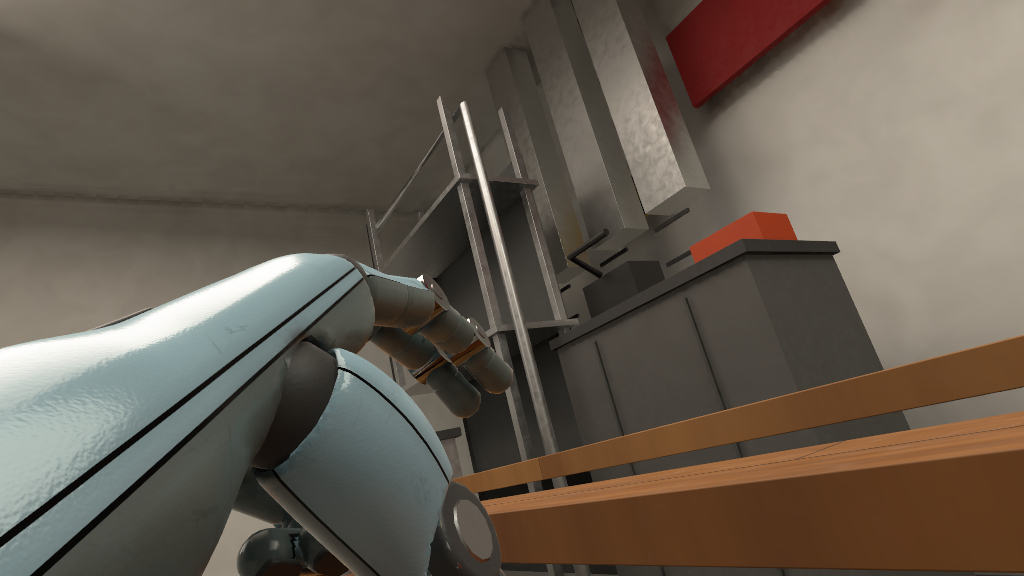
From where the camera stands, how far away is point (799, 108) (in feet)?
10.082

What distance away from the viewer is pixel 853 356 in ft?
6.773

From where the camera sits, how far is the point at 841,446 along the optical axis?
0.553 m

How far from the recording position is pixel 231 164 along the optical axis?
5056 mm

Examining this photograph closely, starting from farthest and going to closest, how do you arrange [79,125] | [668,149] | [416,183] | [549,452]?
1. [416,183]
2. [79,125]
3. [668,149]
4. [549,452]

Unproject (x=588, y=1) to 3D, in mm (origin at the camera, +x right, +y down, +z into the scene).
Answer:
(503, -1885, 3637)

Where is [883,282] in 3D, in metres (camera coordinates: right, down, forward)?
(1.851, -0.027, 2.756)

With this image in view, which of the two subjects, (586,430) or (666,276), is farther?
(666,276)

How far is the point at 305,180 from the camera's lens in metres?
5.581

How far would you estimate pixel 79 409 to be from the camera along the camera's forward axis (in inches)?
2.34

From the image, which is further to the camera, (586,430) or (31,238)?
(31,238)

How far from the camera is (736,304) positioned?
197.4 cm

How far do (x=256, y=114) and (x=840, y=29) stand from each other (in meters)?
4.142

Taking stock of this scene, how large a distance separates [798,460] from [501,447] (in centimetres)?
336.1

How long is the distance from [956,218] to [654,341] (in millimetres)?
1533

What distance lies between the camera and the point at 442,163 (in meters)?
5.896

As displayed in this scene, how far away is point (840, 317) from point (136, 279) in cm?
542.5

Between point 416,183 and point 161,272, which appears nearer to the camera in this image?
point 161,272

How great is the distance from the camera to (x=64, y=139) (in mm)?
4276

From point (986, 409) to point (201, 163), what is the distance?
5715mm

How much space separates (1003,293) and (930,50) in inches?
45.39

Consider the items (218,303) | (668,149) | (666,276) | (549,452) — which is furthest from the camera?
(666,276)

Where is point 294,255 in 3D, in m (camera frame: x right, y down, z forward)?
(-0.055, -0.008, 0.140)
